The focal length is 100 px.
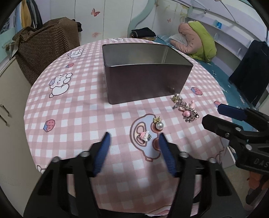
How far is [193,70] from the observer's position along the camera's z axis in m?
0.277

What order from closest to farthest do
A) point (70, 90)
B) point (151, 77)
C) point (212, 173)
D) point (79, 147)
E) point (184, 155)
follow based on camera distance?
1. point (212, 173)
2. point (184, 155)
3. point (79, 147)
4. point (151, 77)
5. point (70, 90)

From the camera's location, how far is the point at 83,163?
0.205 ft

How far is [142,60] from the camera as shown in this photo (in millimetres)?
215

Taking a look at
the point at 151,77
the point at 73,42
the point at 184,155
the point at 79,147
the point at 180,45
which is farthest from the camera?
the point at 180,45

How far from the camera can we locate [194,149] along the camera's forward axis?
4.96 inches

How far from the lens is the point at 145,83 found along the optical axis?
148 mm

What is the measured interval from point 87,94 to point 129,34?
1.527m

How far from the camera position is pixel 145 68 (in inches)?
4.96

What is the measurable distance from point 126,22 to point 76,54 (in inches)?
53.19

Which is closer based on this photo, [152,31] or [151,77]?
[151,77]

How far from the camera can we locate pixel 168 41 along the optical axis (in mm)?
1317

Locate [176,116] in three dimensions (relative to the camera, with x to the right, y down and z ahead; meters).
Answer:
(0.069, 0.012, 0.160)

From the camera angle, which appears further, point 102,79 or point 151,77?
point 102,79

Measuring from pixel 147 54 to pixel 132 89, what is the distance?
111mm

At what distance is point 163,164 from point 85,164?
91mm

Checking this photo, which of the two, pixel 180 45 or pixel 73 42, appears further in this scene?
pixel 180 45

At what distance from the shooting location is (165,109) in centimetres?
16.6

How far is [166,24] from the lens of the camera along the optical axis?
4.217 feet

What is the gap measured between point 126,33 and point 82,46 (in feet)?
4.217

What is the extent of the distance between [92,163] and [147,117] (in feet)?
0.342

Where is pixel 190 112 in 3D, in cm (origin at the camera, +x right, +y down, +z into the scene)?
(9.3, 0.6, 15.5)

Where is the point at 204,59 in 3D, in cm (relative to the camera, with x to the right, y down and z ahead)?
(100.6, -70.7, 111.4)
